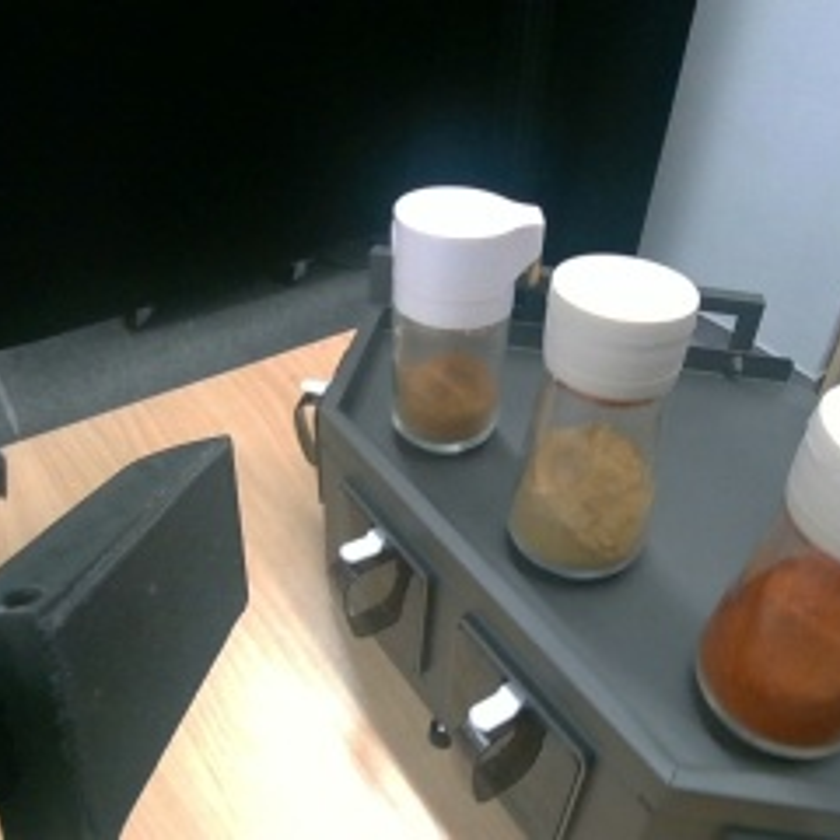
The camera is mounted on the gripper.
**Checking: how far is the brown-powder jar at (456, 316) from my camera right now? If something is missing from the image, reply 'missing'.**
36.1cm

**At which pixel can you see the red-orange spice jar, and how far away, in cm? If something is missing from the image, reply 'missing'.**
(820, 568), 24.5cm

**Point to a yellow-powder jar. If something is missing from the image, reply 'missing'.**
(603, 418)

